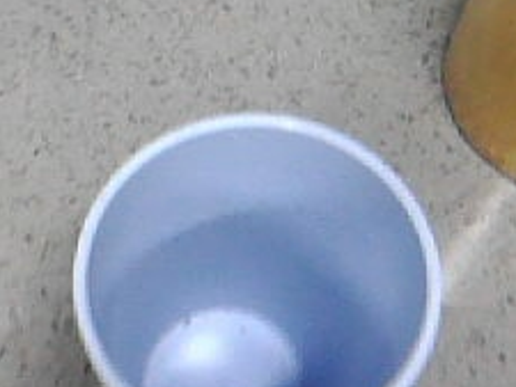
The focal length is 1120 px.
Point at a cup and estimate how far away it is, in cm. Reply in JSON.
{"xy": [258, 287], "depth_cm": 32.2}
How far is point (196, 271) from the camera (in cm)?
31.3
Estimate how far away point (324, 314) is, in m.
0.31
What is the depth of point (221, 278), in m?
0.32
